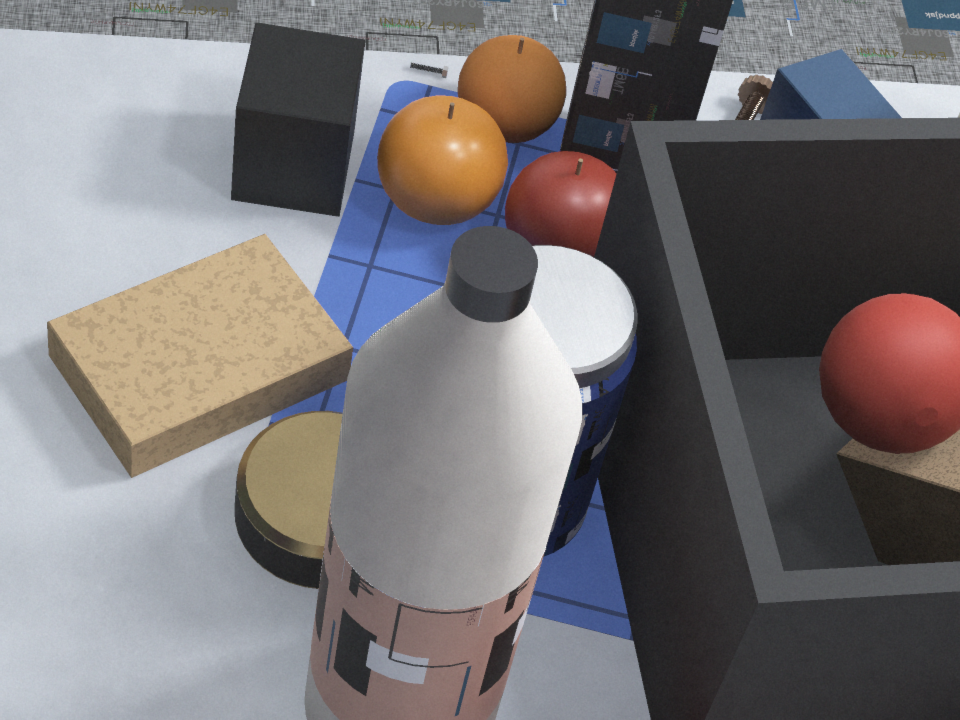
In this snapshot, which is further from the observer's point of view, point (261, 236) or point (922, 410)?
point (261, 236)

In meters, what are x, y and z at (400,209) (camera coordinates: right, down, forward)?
(-0.043, -0.082, 1.098)

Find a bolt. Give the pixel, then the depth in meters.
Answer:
[431,69], 1.183 meters

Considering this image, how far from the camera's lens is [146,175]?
3.631ft

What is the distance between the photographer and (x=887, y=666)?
84.2cm

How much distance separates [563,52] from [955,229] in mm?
1212

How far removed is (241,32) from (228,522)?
1.248m

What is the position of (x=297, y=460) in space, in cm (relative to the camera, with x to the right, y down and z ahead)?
(-8.7, 4.8, 96.0)

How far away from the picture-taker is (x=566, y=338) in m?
0.876

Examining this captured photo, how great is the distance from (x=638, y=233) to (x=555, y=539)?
15.4 cm

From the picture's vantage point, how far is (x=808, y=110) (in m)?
1.117

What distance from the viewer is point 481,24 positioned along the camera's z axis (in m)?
2.199

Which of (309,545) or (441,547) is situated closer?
(441,547)

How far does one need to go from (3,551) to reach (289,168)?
0.262 m

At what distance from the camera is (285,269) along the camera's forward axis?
1.041 metres

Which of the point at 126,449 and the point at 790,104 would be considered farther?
the point at 790,104

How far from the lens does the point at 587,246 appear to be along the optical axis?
106.2cm

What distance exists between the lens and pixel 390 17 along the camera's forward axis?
2187mm

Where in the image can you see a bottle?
(442, 496)
